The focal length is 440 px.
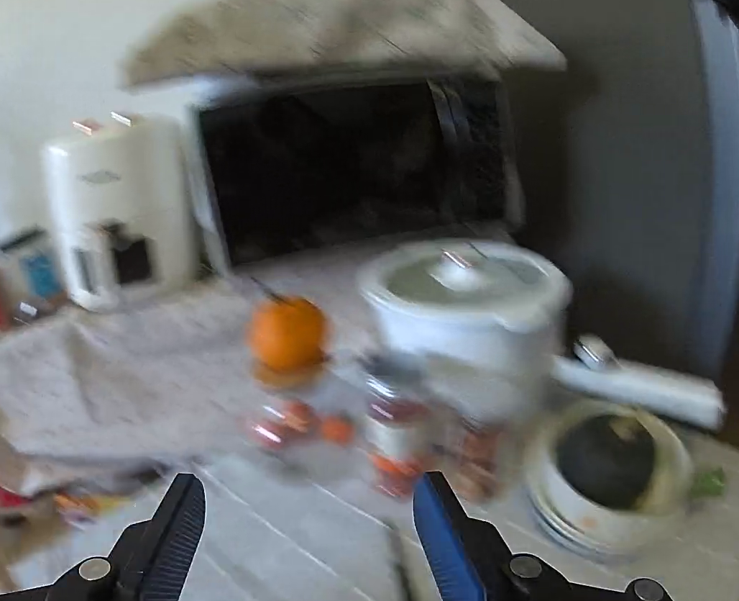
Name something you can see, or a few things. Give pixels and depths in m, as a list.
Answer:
- white rice cooker (467, 323): 0.400 m
- stacked white bowls (607, 503): 0.299 m

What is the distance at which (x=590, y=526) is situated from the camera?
0.305 m

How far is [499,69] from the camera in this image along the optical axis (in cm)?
57.4

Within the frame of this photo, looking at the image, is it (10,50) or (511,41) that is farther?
(10,50)

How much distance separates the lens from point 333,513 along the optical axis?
1.352 feet

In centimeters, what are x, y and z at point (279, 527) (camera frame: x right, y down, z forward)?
(-8.7, 22.7, 39.6)

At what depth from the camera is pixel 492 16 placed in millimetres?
526

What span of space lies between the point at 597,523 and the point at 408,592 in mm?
173

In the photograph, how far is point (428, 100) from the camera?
58.1 centimetres

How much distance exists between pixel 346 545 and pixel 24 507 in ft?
2.815

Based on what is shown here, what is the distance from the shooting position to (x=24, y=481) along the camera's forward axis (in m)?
0.592

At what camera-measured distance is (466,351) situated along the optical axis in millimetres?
411

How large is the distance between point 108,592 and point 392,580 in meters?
0.343

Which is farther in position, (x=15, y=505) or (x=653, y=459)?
(x=15, y=505)

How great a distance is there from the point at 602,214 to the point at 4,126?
1184mm

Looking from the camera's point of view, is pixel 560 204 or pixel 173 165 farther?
pixel 560 204

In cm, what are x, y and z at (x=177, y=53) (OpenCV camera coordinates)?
(-20.9, -30.0, 42.7)

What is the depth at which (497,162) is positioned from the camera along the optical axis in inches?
24.99
